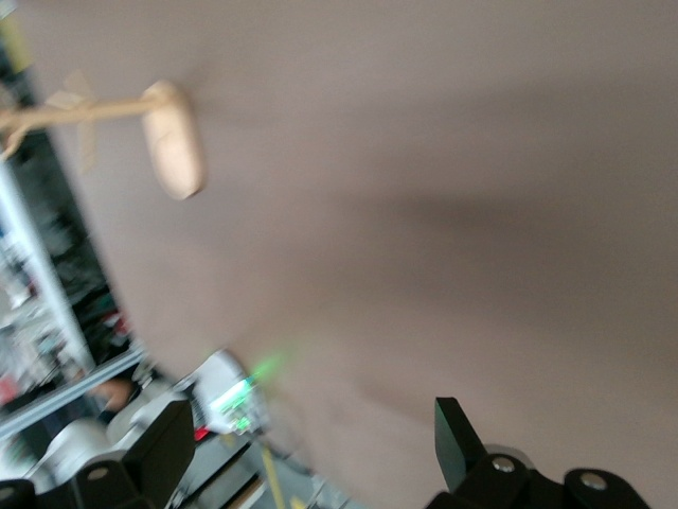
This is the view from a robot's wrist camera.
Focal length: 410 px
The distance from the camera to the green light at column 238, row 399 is 100 cm.
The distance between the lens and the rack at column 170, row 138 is 80 cm.
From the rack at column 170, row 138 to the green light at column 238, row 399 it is 62 cm.
